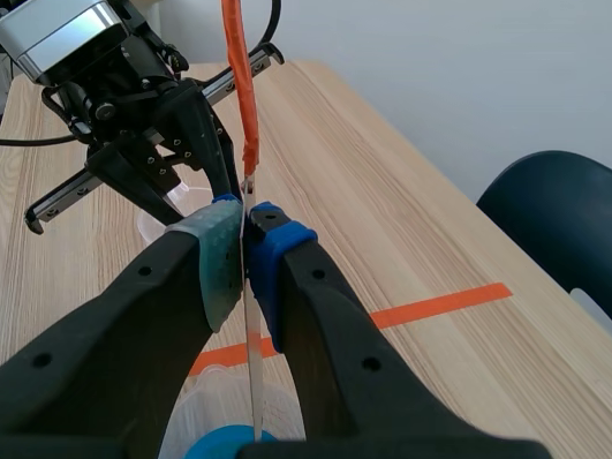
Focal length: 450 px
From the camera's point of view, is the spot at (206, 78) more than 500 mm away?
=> Yep.
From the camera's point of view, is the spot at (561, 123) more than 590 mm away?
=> Yep.
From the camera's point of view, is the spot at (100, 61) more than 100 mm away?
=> Yep.
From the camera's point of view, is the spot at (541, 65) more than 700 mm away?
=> Yep.
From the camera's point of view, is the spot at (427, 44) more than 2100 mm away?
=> Nope.
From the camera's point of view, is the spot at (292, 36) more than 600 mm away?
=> Yep.
